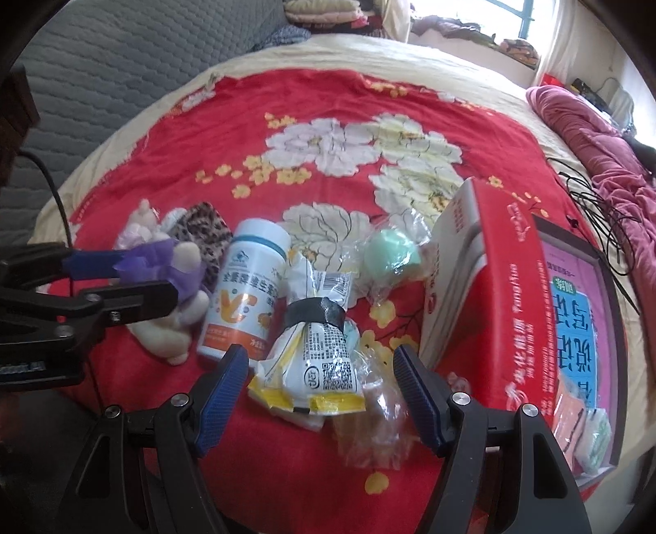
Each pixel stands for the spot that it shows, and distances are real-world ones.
[request] How far is the spot at 453,400 to the spot at 276,202? Round it. Tell me briefly.
[reply] Best guess: 24 centimetres.
[request] How far is it from the spot at 244,302 over to the spot at 363,138? Round it. Tell me briefly.
[reply] Somewhere around 30 centimetres.
[request] how far away is the spot at 342,498 from the camera in this shot
Round it. Tell me briefly.
[reply] Estimated at 11 centimetres.
[request] Please compute the straight-line distance between the spot at 342,498 and the spot at 157,246. Round it. Tell me briefly.
[reply] About 20 centimetres, straight-line.
[request] Estimate depth: the spot at 244,302. Round it. Tell me briefly.
[reply] 16 centimetres or so.
